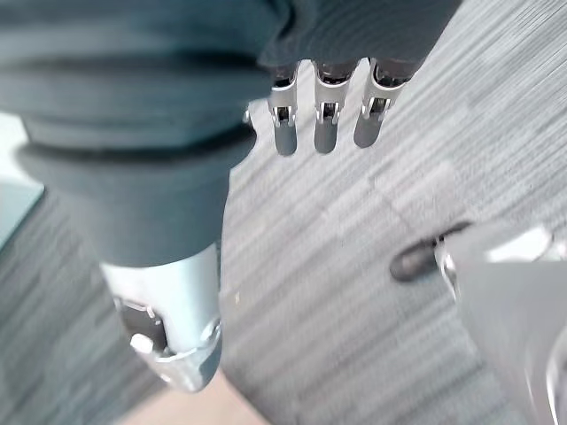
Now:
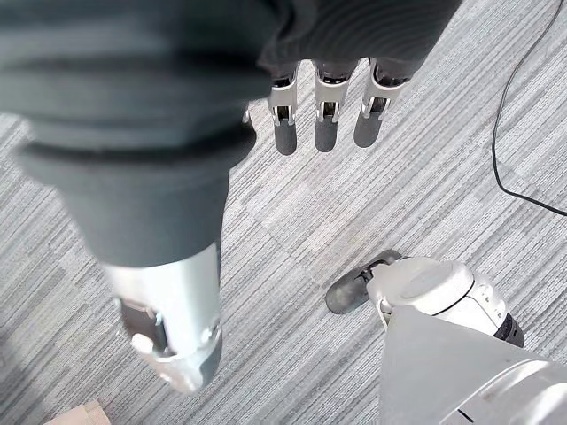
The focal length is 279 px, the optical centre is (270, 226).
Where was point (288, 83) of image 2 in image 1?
on the gripper
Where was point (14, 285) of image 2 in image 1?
hidden
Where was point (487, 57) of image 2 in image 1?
out of view
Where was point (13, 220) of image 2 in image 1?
hidden
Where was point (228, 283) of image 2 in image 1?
[344, 281]
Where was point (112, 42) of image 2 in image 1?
on the gripper
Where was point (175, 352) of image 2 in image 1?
on the gripper
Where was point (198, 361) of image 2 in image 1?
on the gripper
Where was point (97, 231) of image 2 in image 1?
on the gripper
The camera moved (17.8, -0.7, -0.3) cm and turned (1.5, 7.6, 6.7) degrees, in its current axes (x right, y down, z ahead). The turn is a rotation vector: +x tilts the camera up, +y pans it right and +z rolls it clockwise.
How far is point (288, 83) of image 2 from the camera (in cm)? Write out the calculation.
In image 1: it moves with the camera, so can't triangulate
Depth ≈ 13.0 cm
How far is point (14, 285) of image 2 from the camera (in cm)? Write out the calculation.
In image 1: hidden, so can't triangulate
Depth ≈ 63.1 cm
